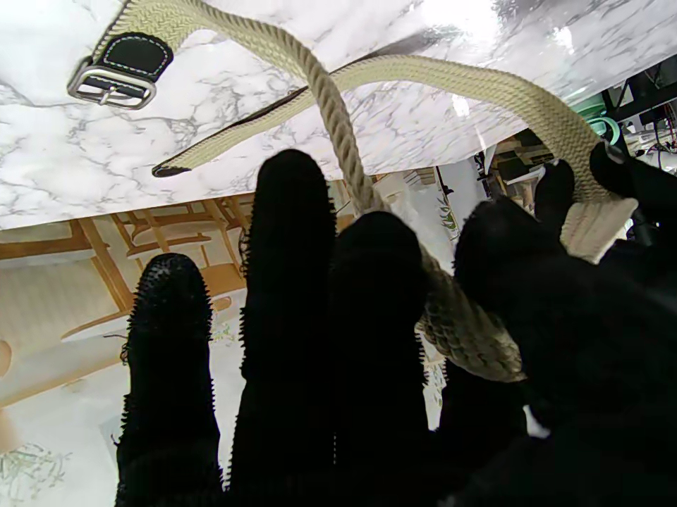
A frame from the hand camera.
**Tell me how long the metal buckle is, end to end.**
Looks like 5.1 cm.

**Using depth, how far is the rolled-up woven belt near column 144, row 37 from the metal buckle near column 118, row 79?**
I'd say 4.2 cm.

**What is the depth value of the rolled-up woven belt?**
Roughly 21.2 cm from the viewpoint.

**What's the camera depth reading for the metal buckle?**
That's 23.8 cm.

